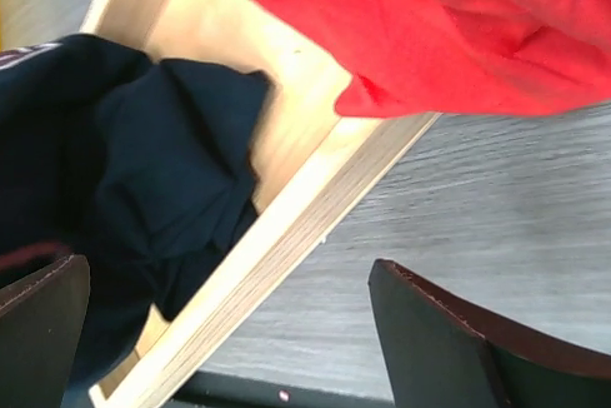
If you push the red fabric at 454,8 toward the centre of the photo, on which side of it are you, right or left?
right
If the light wooden tray at 160,4 were nudged away from the picture's centre line, which way would it travel, left or right?
left
